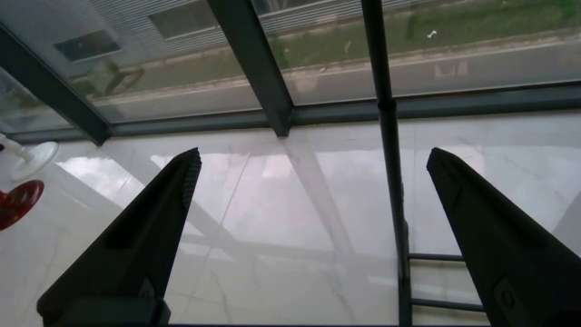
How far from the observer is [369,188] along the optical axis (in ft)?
3.897

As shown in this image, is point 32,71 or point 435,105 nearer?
point 435,105

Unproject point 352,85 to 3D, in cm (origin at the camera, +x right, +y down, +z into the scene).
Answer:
(29.6, -35.1, 132.9)

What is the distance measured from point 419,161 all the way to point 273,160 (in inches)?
25.60

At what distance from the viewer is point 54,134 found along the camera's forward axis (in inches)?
89.22

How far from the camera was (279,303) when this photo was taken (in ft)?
3.368

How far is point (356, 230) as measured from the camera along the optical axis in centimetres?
110.0

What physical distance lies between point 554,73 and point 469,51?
30.5cm

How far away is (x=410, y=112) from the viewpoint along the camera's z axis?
129.2 cm

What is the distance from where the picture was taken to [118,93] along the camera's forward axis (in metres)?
1.778

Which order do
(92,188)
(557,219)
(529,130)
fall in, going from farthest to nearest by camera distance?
(92,188) → (529,130) → (557,219)

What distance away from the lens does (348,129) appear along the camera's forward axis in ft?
4.591

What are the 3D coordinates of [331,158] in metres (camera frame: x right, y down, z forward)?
(0.203, -0.025, 1.336)

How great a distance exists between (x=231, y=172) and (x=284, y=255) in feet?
1.782

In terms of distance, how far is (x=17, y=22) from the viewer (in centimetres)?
152.8

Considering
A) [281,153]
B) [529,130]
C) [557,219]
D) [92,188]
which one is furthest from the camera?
[92,188]

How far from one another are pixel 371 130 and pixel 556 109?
2.222ft

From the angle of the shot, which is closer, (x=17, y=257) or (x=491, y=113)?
(x=491, y=113)

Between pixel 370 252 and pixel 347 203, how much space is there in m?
0.220

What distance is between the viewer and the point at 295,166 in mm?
1377

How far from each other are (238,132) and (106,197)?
0.841 meters

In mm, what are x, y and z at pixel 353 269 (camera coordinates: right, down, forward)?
(230, 361, 1018)

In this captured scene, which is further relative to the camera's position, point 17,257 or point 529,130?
point 17,257
